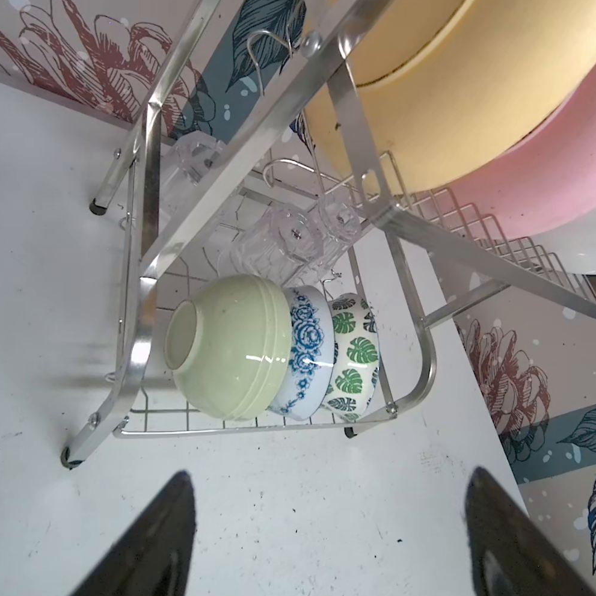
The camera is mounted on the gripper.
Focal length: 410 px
Counting only the direction the gripper points, the pale green bowl seen at (228, 336) is ahead of the jaw tips by 0.181 metres.
The approach-axis offset between the TCP and the leaf-print bowl seen at (352, 316) is 0.265 metres.
To line up with the pale green bowl seen at (228, 336), the gripper must shift left.
To center on the leaf-print bowl seen at (352, 316), the arm must translate right.
